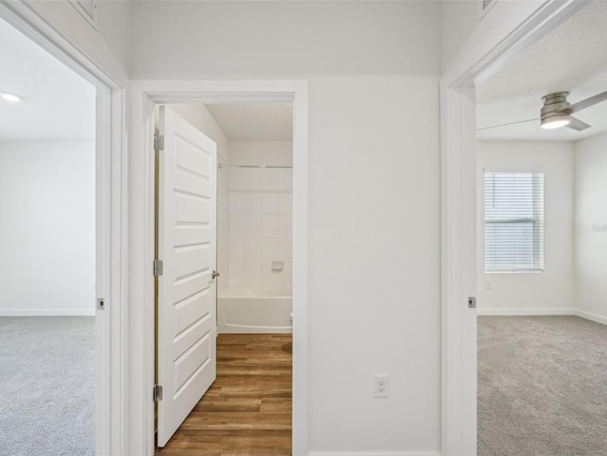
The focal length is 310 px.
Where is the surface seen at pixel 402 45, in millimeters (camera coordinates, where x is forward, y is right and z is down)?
(1784, 546, -1016)

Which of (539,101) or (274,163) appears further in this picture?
(274,163)

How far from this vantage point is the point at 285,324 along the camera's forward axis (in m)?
3.89

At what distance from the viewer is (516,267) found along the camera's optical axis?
5025mm

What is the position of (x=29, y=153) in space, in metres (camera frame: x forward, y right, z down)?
(4.45, -4.05, -1.10)

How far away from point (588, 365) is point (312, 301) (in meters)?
3.18

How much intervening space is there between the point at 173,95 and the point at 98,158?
0.53 m

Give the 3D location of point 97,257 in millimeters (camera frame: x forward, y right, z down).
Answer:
(1584, -1072, 153)

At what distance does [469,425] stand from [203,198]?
2167 millimetres

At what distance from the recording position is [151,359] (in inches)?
68.1

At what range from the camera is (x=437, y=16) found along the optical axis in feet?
5.87

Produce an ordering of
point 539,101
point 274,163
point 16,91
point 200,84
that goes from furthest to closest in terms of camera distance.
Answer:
point 274,163 → point 539,101 → point 16,91 → point 200,84

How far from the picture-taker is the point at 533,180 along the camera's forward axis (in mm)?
5030

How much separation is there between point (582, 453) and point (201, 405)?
7.94 feet

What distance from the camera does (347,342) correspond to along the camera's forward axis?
69.8 inches

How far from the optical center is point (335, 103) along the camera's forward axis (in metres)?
1.77

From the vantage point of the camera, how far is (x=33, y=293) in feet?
14.8

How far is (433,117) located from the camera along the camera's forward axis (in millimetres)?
1792

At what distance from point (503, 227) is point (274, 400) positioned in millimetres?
4450

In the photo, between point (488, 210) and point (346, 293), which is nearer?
point (346, 293)

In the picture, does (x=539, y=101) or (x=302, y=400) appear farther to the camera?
(x=539, y=101)

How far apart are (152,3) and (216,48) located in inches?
16.9

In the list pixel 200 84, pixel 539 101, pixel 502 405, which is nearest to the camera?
pixel 200 84
